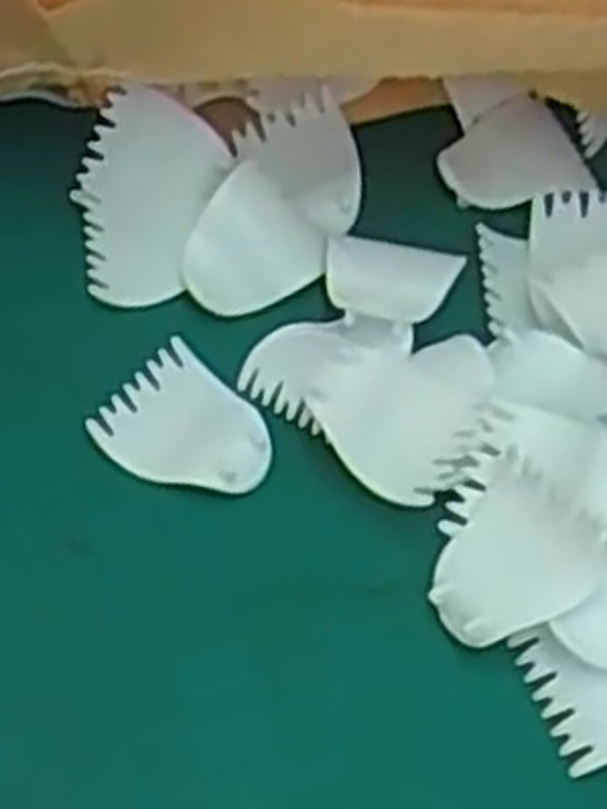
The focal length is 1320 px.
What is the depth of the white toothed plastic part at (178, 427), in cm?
36.6
